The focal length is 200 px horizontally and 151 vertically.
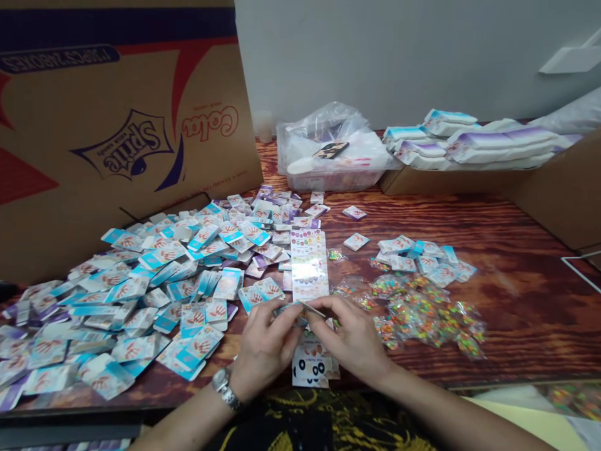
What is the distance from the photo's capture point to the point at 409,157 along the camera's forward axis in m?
0.577

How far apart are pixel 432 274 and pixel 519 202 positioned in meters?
0.513

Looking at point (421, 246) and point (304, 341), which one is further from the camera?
point (421, 246)

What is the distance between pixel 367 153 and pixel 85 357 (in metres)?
0.888

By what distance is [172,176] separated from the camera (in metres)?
0.435

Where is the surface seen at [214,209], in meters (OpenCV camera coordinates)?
(-0.237, -0.057, 0.513)

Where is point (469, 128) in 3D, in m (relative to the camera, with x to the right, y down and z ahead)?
(0.487, -0.373, 0.630)

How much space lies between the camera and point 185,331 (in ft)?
1.135

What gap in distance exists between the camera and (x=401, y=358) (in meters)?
0.372

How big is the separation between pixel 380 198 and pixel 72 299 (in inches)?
33.22

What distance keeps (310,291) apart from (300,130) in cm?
72.1

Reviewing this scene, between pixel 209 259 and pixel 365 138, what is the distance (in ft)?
2.236

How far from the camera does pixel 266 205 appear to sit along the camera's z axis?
1.733 ft

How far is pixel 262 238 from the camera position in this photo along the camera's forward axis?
1.423 feet

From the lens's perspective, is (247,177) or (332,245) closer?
(332,245)

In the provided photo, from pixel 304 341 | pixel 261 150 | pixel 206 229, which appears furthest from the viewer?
pixel 261 150

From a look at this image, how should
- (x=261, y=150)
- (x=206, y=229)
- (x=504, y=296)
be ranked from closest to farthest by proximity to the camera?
(x=206, y=229), (x=504, y=296), (x=261, y=150)

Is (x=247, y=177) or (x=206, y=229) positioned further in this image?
(x=247, y=177)

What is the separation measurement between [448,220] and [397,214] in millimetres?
144

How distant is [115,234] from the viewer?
15.54 inches

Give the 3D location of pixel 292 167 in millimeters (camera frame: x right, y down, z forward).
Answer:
(-23, -195, 504)

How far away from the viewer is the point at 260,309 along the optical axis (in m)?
0.262

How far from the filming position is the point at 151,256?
0.352 meters
